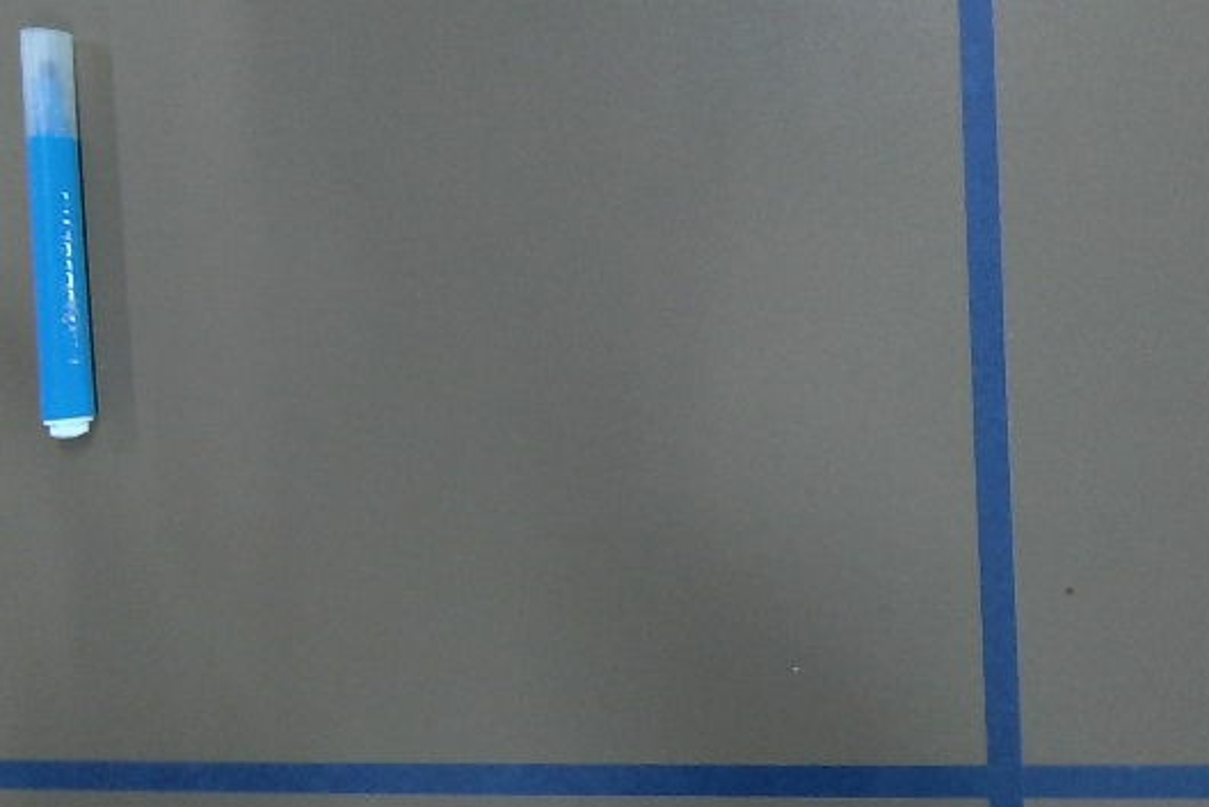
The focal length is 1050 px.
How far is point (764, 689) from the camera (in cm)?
32.7
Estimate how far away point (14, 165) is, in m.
0.357
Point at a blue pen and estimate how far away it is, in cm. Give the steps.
Position in the image: (55, 186)
Edge pixels: (44, 31), (70, 435)
Apparent size = √((70 - 44)² + (435 - 31)²) = 405 px
Real size ≈ 13.2 cm
Depth = focal length · real size / apparent size = 1050 · 13.2 / 405 = 34.2 cm
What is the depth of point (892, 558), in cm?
32.3
